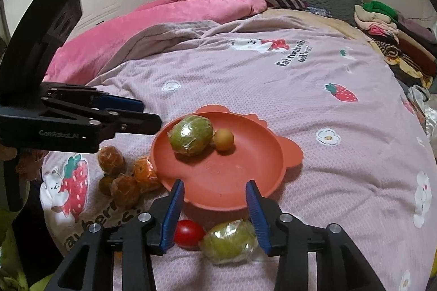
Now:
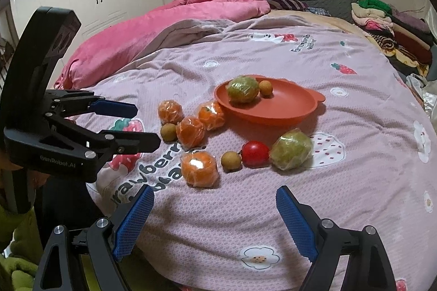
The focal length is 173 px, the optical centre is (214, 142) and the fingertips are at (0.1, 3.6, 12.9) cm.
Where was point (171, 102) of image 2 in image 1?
[110, 150]
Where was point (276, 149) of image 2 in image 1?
[206, 244]
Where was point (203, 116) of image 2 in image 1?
[136, 176]
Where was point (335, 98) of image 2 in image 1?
[320, 148]
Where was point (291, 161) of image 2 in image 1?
[223, 260]
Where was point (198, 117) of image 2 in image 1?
[132, 176]
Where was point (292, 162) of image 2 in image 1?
[225, 261]
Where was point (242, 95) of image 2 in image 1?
[183, 149]
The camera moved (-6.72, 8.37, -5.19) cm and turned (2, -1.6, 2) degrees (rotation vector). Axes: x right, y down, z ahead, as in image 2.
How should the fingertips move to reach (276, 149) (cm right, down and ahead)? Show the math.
Match in image 1: (206, 244)
Lens distortion: too large to triangulate
Depth by eye ≈ 17.9 cm
Right of the camera ≈ 6.7 cm
Down from the camera ≈ 0.8 cm
From the fingertips = (right, down, depth) - fingertips = (6.7, 0.8, 17.9) - (0.1, 3.6, 12.9) = (6.6, -2.8, 5.0) cm
Between the fingers? no
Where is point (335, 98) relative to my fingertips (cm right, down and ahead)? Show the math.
Match in image 1: (320, 148)
Lens distortion: too large to triangulate
Depth by eye ≈ 23.2 cm
Right of the camera ≈ 20.3 cm
Down from the camera ≈ -7.4 cm
From the fingertips = (right, down, depth) - fingertips = (20.3, -7.4, 23.2) - (0.1, 3.6, 12.9) = (20.2, -11.0, 10.3) cm
Between the fingers? no
